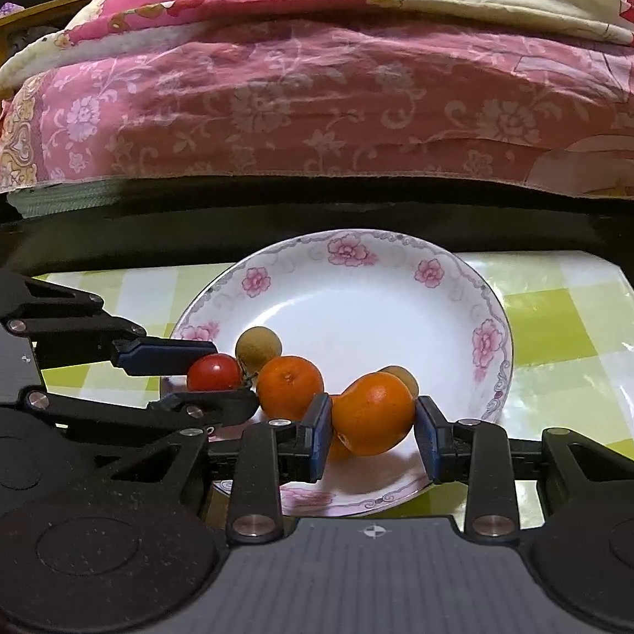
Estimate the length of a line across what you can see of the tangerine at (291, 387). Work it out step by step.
Physical size ≈ 3.2 cm
Edge pixels: (256, 385), (323, 390)
Size in the image = √((323 - 256)² + (390 - 385)²) = 67 px
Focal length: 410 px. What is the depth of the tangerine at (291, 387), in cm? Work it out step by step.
Distance = focal length · physical size / size in the image = 410 · 3.2 / 67 = 19.6 cm
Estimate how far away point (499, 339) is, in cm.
19.4
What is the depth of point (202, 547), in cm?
4.7
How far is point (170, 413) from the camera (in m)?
0.129
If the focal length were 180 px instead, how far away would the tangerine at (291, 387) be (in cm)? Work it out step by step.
Distance = focal length · physical size / size in the image = 180 · 3.2 / 67 = 8.6 cm
